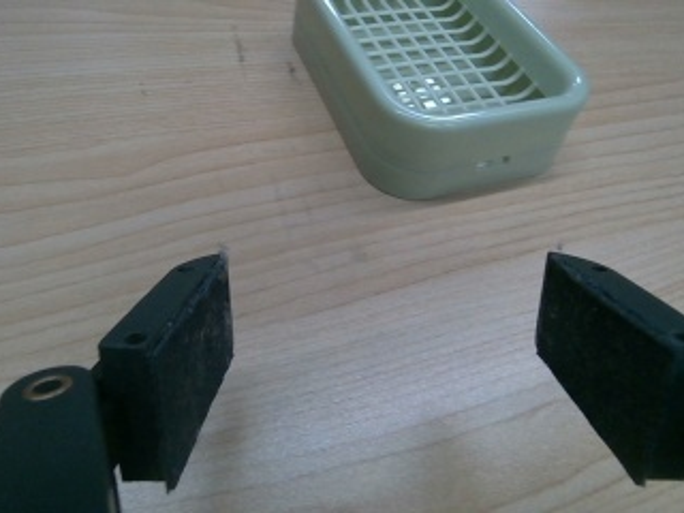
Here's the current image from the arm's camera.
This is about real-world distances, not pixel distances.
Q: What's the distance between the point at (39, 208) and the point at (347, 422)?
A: The actual distance between the point at (39, 208) and the point at (347, 422) is close to 121 mm.
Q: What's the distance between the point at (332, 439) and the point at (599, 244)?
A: The actual distance between the point at (332, 439) and the point at (599, 244) is close to 120 mm.
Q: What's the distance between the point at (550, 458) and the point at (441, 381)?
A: The actual distance between the point at (550, 458) and the point at (441, 381) is close to 34 mm.
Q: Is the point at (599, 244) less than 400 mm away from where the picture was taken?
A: Yes
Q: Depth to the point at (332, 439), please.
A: Measured from the camera, the point at (332, 439) is 121 mm away.
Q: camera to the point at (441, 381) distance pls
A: By my estimate, the point at (441, 381) is 134 mm from the camera.
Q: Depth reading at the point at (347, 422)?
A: The distance from the camera to the point at (347, 422) is 124 mm.
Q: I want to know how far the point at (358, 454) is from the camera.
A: Measured from the camera, the point at (358, 454) is 120 mm away.
